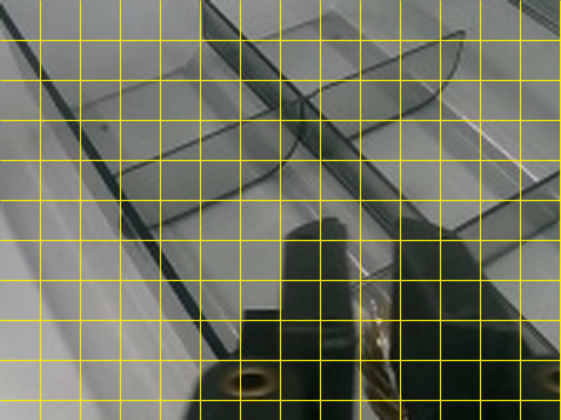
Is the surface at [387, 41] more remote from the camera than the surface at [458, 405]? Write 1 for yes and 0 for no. 1
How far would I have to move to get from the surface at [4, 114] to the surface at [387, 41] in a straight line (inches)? 5.3 inches
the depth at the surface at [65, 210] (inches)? 7.7 inches
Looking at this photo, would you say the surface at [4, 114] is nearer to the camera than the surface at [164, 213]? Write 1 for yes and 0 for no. 0
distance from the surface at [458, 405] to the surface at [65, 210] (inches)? 5.9 inches
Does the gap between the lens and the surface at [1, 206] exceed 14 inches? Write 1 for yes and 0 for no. 0
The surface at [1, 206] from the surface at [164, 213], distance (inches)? 2.0 inches
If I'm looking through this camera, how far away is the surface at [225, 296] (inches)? 6.9 inches
